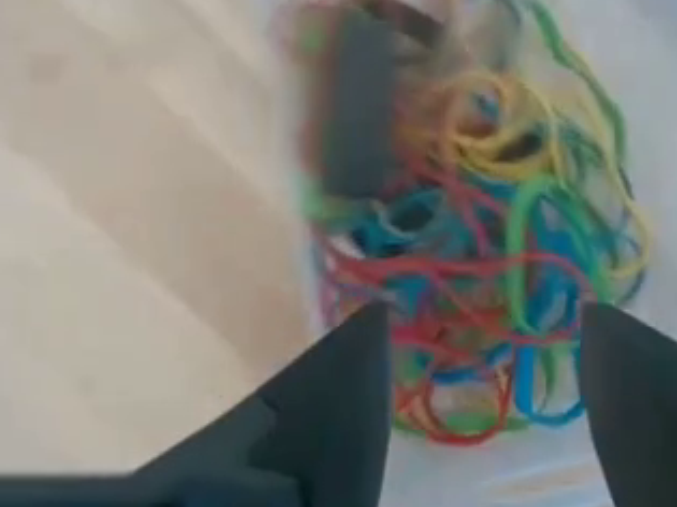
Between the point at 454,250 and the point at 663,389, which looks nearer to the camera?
the point at 663,389

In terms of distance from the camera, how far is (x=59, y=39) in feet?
0.868

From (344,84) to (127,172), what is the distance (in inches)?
3.46

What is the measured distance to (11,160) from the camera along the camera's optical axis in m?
0.261

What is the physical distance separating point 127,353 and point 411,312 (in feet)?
0.336

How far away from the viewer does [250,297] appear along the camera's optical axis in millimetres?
259

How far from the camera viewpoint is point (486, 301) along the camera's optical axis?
0.236 m

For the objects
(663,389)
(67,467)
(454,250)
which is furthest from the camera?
(67,467)

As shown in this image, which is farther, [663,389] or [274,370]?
[274,370]

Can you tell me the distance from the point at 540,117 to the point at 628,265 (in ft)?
0.232

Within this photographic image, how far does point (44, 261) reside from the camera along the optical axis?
0.258 m

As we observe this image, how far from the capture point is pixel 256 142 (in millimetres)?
263

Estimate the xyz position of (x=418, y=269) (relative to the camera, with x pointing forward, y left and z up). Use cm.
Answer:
(23.3, -2.7, -0.5)

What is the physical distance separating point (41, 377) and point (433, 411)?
0.138 m

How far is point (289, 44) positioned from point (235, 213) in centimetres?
6.8

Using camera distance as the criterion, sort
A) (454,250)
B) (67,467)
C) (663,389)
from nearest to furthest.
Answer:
(663,389), (454,250), (67,467)

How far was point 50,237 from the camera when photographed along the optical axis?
25.9 cm

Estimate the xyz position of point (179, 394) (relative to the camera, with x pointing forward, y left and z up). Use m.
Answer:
(0.256, 0.056, -0.050)

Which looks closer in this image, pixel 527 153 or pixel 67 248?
pixel 527 153

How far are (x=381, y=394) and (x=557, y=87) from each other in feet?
0.667

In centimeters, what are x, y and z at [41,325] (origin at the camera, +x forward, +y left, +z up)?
(25.7, 10.3, -2.5)

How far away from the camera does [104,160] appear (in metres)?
0.262

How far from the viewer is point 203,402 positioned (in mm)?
256
